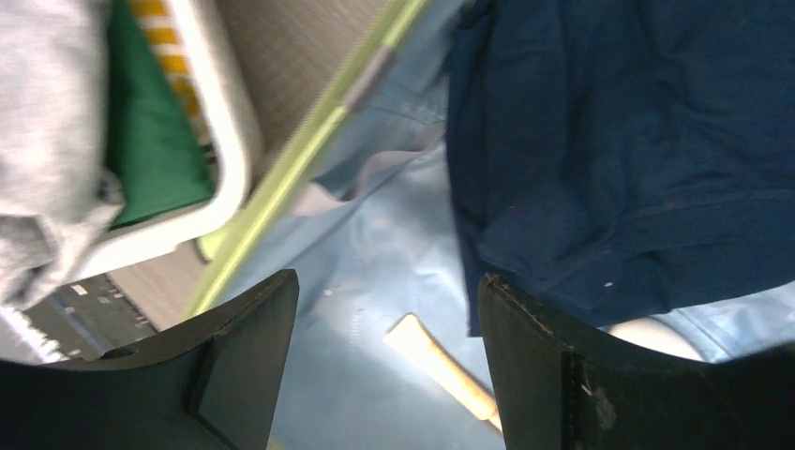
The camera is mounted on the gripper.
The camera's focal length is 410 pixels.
Question: If the gripper moves 0.2 m straight forward, do its fingertips overshoot the position level with the navy garment at (622, 117)? Reply YES or NO.
Answer: YES

Question: Look at the grey garment at (59, 189): is the navy garment at (622, 117) to its left or its right in the photo?
Answer: right

Question: Within the camera frame, is the grey garment at (59, 189) situated up or down from the navy garment at (622, 117)?
Answer: down

Question: Suppose the gripper extends 0.04 m forward. Do the fingertips end up beyond the point level with the grey garment at (59, 189)? Reply YES or NO.
Answer: NO

